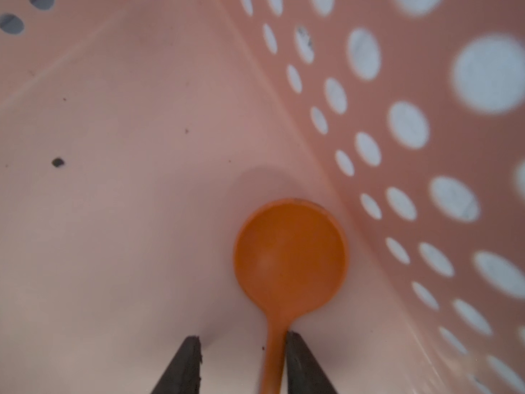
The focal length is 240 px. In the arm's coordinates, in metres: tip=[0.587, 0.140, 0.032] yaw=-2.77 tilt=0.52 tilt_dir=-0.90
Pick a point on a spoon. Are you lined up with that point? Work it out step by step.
Spoon: pixel (289, 254)
Spot straight below the gripper: (238, 343)
Error right in the picture: about 0.021 m
Error up in the picture: about 0.035 m
Picture right, in the arm's axes = (cos(yaw), sin(yaw)) = (cos(-2.77), sin(-2.77)) = (-0.932, -0.363)
Picture up, in the arm's axes = (-sin(yaw), cos(yaw)) = (0.363, -0.932)
Move = error right * picture right + error up * picture up = 0.021 * (-0.932, -0.363) + 0.035 * (0.363, -0.932) = (-0.007, -0.040) m
Target = tip + move = (0.587, 0.140) + (-0.007, -0.040) = (0.580, 0.100) m
Distance to move = sqrt((-0.007)^2 + (-0.040)^2) = 0.041 m
Lined up (within 0.02 m)? 0.041 >= 0.02, so no
